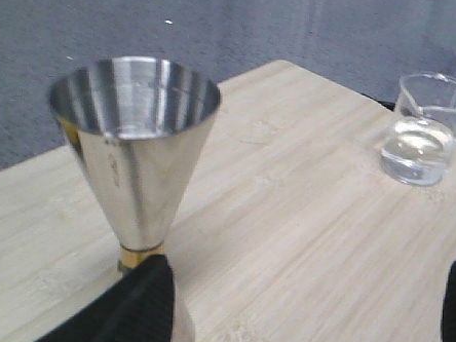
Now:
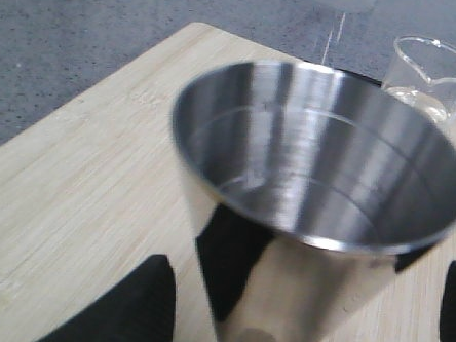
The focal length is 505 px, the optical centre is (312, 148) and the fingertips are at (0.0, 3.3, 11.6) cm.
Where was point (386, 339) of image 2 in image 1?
[312, 297]
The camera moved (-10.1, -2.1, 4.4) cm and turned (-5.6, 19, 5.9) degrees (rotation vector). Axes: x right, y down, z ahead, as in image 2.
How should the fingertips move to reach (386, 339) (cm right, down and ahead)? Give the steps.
In image 1: (312, 297)
Lens distortion: small
With the camera's turn undone = (312, 297) rotated by (5.6, -19, -5.9) degrees = (154, 259)
Parallax in x = 154 - 386 = -232 px
Pixels from centre = 154 - 312 = -158 px
Depth = (focal length * move right - pixels from centre * move ahead) / parallax = (505 * (-10.1) - (-158) * 4.4) / (-232) = (-5100.5 - (-695.2)) / (-232) = -4405.3 / (-232) = 19.0 cm
Right of the camera = (x - centre x) * depth / focal length = (386 - 312) * 19.0 / 505 = 2.8 cm
Down from the camera = (y - centre y) * depth / focal length = (339 - 148) * 19.0 / 505 = 7.2 cm
From the fingertips = (right, down, depth) - fingertips = (2.8, 7.2, 19.0) - (0.0, 3.3, 11.6) = (2.8, 3.9, 7.4) cm
If I closed now, would that point be between the fingertips? no
